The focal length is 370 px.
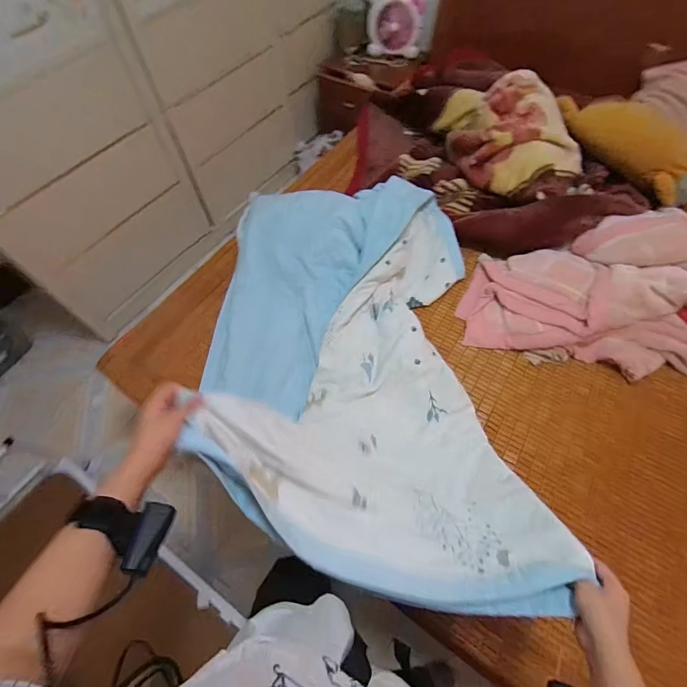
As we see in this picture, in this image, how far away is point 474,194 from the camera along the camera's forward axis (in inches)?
49.56

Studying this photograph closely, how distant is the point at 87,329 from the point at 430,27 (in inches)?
81.73

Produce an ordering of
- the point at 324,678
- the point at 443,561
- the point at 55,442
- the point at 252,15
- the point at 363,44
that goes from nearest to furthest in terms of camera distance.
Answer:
the point at 324,678, the point at 443,561, the point at 55,442, the point at 252,15, the point at 363,44

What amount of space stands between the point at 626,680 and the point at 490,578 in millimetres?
163

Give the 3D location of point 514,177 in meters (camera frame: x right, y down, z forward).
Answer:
(0.550, -0.534, 1.187)

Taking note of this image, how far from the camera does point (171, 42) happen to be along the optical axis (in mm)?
1295

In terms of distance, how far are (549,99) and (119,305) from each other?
5.565ft

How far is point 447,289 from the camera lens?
1078 mm

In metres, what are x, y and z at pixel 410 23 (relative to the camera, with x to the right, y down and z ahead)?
(0.326, -1.551, 1.783)

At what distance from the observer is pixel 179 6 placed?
50.10 inches

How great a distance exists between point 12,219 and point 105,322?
0.481m

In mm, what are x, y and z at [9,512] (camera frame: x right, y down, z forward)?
(-937, 475, 1034)

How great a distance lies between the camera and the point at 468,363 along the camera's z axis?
96.5cm

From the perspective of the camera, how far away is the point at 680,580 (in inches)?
29.23

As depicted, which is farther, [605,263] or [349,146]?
[349,146]

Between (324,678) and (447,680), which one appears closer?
(324,678)

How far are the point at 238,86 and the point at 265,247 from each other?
3.427ft

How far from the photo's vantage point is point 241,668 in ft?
0.944

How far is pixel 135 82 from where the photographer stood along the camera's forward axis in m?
1.235

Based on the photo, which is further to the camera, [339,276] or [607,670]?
[339,276]

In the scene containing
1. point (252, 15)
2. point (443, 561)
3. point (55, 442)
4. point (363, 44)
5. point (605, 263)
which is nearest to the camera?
point (443, 561)

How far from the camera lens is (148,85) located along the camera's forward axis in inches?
50.24

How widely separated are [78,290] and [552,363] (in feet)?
5.259
